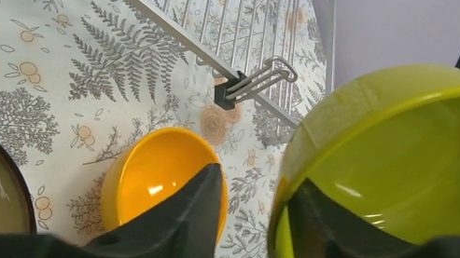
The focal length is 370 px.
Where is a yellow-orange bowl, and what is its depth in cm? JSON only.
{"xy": [164, 159], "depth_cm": 30.6}
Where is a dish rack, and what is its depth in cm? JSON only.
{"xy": [243, 9], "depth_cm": 49.4}
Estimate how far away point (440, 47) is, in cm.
63.6
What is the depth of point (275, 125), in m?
0.518
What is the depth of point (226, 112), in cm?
43.4
